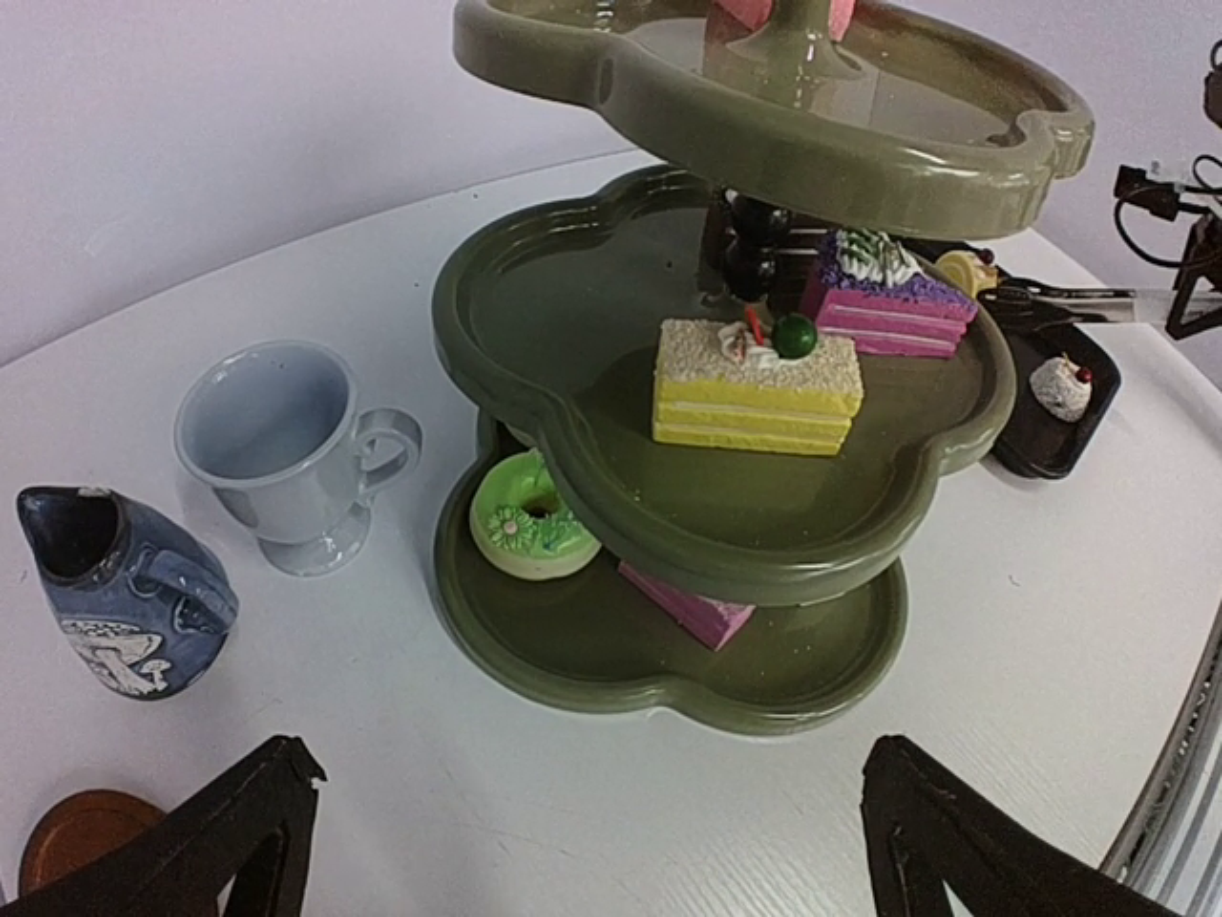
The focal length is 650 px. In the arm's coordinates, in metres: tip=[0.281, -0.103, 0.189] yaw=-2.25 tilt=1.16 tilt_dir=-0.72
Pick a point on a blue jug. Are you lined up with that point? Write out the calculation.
Blue jug: at (125, 583)
Where the gripper would land if it went straight down: (554, 866)
Error right in the image ≈ -0.186 m
Error up in the image ≈ 0.080 m
Image right, in the arm's axes = (cos(yaw), sin(yaw)) = (cos(-2.25), sin(-2.25)) = (-0.628, -0.778)
Image up, in the arm's axes = (-sin(yaw), cos(yaw)) = (0.778, -0.628)
Move = error right * image right + error up * image up = -0.186 * (-0.628, -0.778) + 0.080 * (0.778, -0.628) = (0.179, 0.094) m
Goal = tip + move = (0.281, -0.103) + (0.179, 0.094) = (0.460, -0.009) m
Distance to move = sqrt(0.179^2 + 0.094^2) = 0.202 m
Lined up (within 0.02 m)? 0.202 >= 0.02, so no
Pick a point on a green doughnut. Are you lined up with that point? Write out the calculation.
Green doughnut: at (533, 514)
Where the gripper would land if it went straight down: (554, 866)
Error right in the image ≈ -0.016 m
Error up in the image ≈ 0.165 m
Image right, in the arm's axes = (cos(yaw), sin(yaw)) = (cos(-2.25), sin(-2.25)) = (-0.628, -0.778)
Image up, in the arm's axes = (-sin(yaw), cos(yaw)) = (0.778, -0.628)
Move = error right * image right + error up * image up = -0.016 * (-0.628, -0.778) + 0.165 * (0.778, -0.628) = (0.138, -0.091) m
Goal = tip + move = (0.281, -0.103) + (0.138, -0.091) = (0.419, -0.194) m
Distance to move = sqrt(0.138^2 + (-0.091)^2) = 0.165 m
Lined up (within 0.02 m)? 0.165 >= 0.02, so no
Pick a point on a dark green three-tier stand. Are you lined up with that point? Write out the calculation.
Dark green three-tier stand: at (573, 440)
Where the gripper would land if it went straight down: (554, 866)
Error right in the image ≈ -0.002 m
Error up in the image ≈ 0.114 m
Image right, in the arm's axes = (cos(yaw), sin(yaw)) = (cos(-2.25), sin(-2.25)) = (-0.628, -0.778)
Image up, in the arm's axes = (-sin(yaw), cos(yaw)) = (0.778, -0.628)
Move = error right * image right + error up * image up = -0.002 * (-0.628, -0.778) + 0.114 * (0.778, -0.628) = (0.090, -0.070) m
Goal = tip + move = (0.281, -0.103) + (0.090, -0.070) = (0.371, -0.173) m
Distance to move = sqrt(0.090^2 + (-0.070)^2) = 0.114 m
Lined up (within 0.02 m)? 0.114 >= 0.02, so no
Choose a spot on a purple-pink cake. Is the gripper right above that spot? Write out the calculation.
Purple-pink cake: at (884, 297)
Where the gripper would land if it went straight down: (554, 866)
Error right in the image ≈ 0.115 m
Error up in the image ≈ 0.174 m
Image right, in the arm's axes = (cos(yaw), sin(yaw)) = (cos(-2.25), sin(-2.25)) = (-0.628, -0.778)
Image up, in the arm's axes = (-sin(yaw), cos(yaw)) = (0.778, -0.628)
Move = error right * image right + error up * image up = 0.115 * (-0.628, -0.778) + 0.174 * (0.778, -0.628) = (0.063, -0.199) m
Goal = tip + move = (0.281, -0.103) + (0.063, -0.199) = (0.344, -0.302) m
Distance to move = sqrt(0.063^2 + (-0.199)^2) = 0.209 m
Lined up (within 0.02 m)? 0.209 >= 0.02, so no
